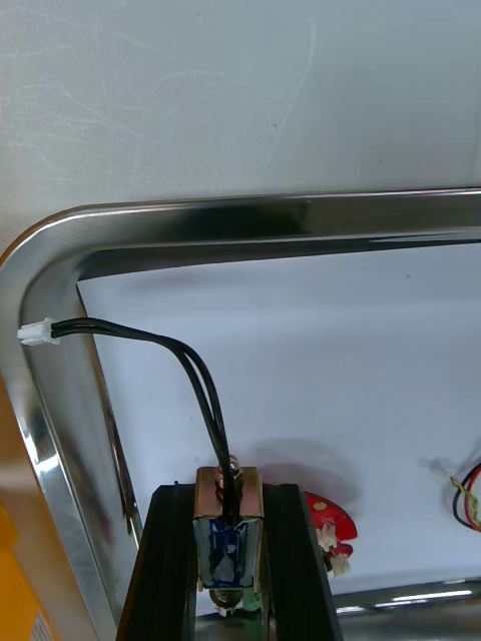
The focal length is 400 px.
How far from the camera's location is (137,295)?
142 mm

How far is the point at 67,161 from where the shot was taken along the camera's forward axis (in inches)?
4.90

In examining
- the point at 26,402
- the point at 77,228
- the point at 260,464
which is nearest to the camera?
the point at 77,228

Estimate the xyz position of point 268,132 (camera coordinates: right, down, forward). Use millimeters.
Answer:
(12, -56, 124)

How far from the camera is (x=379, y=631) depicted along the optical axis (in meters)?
0.220

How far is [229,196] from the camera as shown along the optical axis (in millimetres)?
132

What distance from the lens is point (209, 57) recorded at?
0.376 feet

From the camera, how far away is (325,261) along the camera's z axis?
0.141 meters

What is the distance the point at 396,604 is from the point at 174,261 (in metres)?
0.240

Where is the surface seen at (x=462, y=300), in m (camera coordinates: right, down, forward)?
(0.090, -0.004, 0.152)

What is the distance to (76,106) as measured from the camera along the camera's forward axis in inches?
4.65

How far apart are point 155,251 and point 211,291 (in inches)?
0.99

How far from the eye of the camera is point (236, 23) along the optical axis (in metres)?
0.112

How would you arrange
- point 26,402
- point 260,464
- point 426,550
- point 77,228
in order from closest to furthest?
point 77,228 < point 26,402 < point 260,464 < point 426,550

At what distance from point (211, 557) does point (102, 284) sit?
91 mm

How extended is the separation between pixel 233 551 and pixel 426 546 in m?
0.185

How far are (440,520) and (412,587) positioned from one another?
0.192ft

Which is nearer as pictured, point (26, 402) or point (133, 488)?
point (26, 402)

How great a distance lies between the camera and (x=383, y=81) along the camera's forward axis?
120 millimetres

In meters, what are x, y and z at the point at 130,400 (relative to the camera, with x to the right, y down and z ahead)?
(-0.041, 0.037, 0.162)

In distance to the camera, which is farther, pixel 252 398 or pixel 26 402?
pixel 252 398
